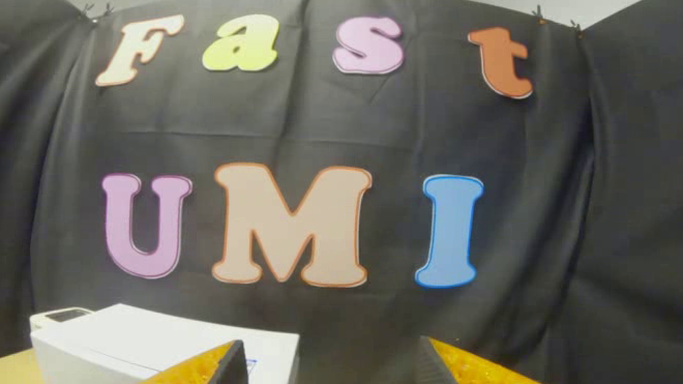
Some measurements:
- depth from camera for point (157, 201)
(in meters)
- 0.745 m
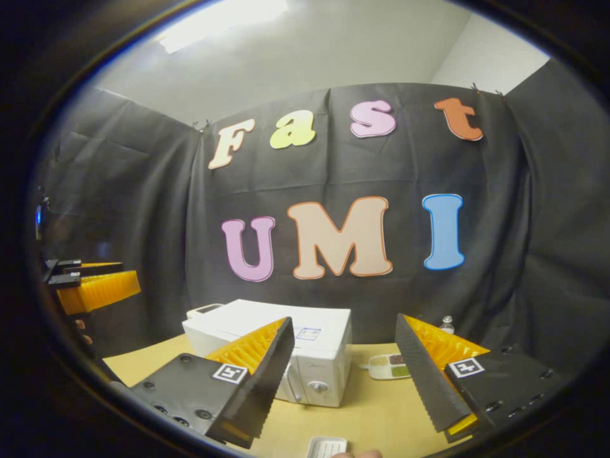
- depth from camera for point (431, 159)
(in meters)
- 0.599 m
